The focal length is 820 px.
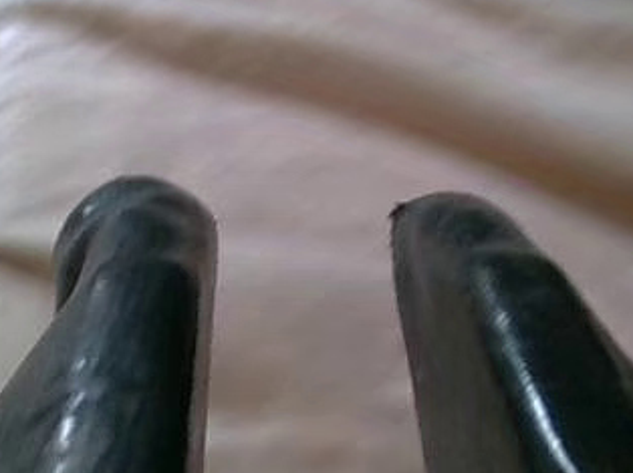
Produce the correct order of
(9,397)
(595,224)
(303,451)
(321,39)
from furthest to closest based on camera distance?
(321,39) → (595,224) → (303,451) → (9,397)

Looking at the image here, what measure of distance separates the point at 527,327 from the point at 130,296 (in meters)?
0.033

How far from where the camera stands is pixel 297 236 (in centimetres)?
19.1

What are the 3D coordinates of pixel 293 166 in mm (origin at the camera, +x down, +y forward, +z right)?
(-18, 210, -7)

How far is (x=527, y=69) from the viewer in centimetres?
23.8

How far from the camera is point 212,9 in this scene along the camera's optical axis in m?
0.270

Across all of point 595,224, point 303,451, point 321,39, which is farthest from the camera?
point 321,39

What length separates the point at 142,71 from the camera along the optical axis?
0.835 ft

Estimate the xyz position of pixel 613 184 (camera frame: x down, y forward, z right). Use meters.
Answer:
(-0.013, 0.207, 0.075)

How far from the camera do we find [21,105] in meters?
0.254

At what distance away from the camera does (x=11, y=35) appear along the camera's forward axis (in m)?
0.282

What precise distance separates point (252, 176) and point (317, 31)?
0.216 ft

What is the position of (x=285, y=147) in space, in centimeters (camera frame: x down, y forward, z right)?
(-2.4, 21.6, -0.9)

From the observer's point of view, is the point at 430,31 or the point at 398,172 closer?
the point at 398,172

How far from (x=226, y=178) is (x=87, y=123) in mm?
58

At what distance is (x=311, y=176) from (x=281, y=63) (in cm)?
5.6

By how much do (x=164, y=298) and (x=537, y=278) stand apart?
33mm

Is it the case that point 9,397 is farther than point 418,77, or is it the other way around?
point 418,77

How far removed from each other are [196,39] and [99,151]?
55mm

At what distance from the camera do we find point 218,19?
0.264 metres

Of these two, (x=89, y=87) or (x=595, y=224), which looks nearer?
(x=595, y=224)

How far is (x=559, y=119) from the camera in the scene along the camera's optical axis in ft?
0.729

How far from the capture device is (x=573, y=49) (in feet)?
0.803
